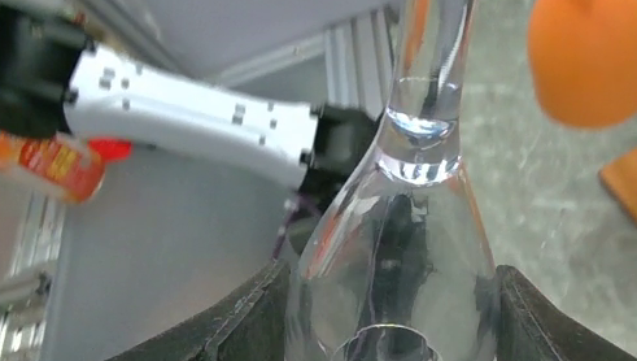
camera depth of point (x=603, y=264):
0.48m
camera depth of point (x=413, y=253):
0.11m
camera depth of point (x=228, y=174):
0.75m
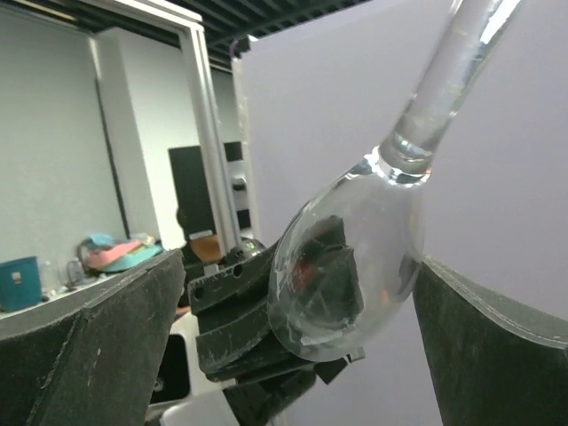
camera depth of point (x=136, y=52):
3.44m
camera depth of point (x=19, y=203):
2.88m
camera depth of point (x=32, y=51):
2.99m
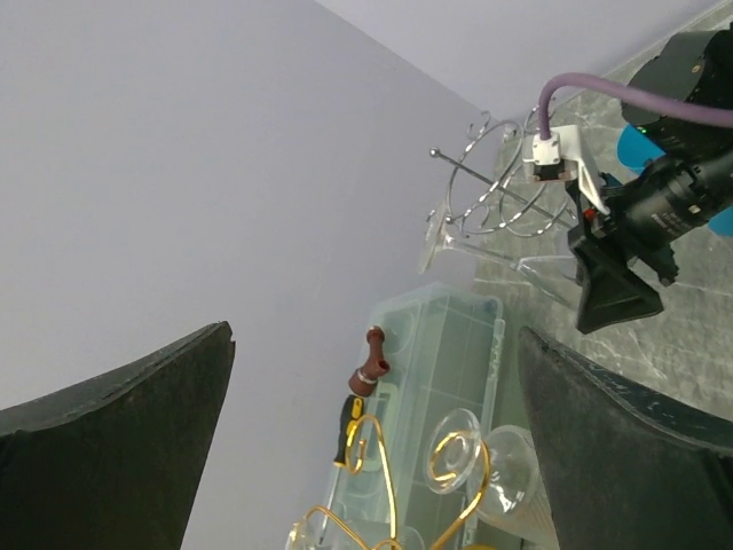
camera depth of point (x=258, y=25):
0.86m
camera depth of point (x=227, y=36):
0.83m
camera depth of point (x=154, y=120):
0.75m
